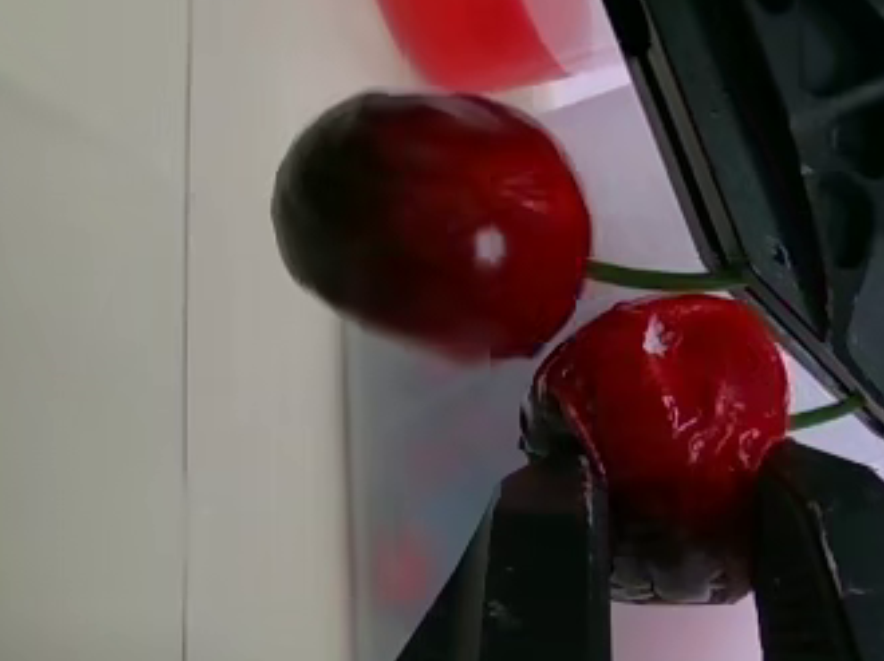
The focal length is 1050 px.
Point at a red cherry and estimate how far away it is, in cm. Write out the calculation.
Position in the image: (429, 212)
Edges: (287, 157), (582, 272)
Size in pixels = sqrt((582 - 287)^2 + (272 - 157)^2) = 317 px
Physical size ≈ 3.2 cm
Distance = focal length * physical size / size in pixels = 1050 * 3.2 / 317 = 10.6 cm
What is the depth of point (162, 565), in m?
0.32
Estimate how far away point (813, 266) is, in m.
0.10
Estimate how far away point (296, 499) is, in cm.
39.2
